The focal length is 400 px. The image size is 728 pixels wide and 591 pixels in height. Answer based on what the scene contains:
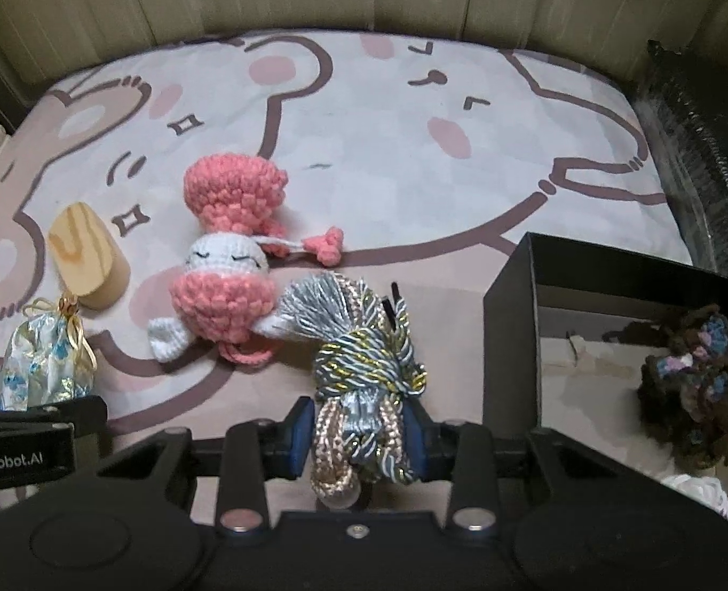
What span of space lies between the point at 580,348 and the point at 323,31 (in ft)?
1.193

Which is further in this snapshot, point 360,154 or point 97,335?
point 360,154

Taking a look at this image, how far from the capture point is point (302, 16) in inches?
13.16

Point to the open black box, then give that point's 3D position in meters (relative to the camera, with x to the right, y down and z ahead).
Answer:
(619,279), at (0.142, -0.010, 0.188)

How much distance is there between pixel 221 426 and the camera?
0.195 metres

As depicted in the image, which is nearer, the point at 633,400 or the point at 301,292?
the point at 301,292

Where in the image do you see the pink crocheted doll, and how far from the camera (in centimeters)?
(225, 285), 17.8 centimeters

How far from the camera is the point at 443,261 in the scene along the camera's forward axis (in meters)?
0.239

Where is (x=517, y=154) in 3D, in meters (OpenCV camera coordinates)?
(0.119, -0.110, 0.278)

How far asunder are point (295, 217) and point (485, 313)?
0.131 metres

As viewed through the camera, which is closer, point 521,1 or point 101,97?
point 521,1

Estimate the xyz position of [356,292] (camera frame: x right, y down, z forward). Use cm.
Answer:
(-0.3, -0.1, 15.1)

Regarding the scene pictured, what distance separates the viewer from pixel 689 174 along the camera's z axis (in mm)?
239

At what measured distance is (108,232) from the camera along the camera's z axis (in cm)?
22.8

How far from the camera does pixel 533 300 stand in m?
0.152

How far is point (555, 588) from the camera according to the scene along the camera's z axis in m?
0.037

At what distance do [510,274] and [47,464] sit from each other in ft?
0.715

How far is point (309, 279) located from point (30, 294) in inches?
9.89

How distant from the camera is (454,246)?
0.243 m
